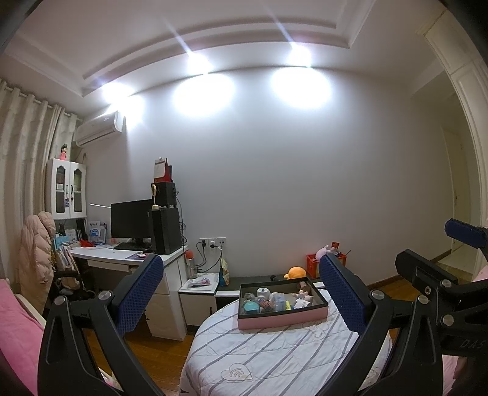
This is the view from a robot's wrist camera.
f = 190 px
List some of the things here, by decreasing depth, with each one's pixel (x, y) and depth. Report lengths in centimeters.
1. white air conditioner: [105, 125], 166.5 cm
2. black computer monitor: [129, 219], 158.3 cm
3. black keyboard: [128, 246], 155.6 cm
4. black speaker: [166, 195], 144.6 cm
5. red plastic basket: [312, 265], 143.2 cm
6. black computer tower: [166, 238], 140.1 cm
7. orange plush toy: [294, 272], 135.8 cm
8. white desk: [164, 314], 116.2 cm
9. pink black storage box: [318, 310], 46.4 cm

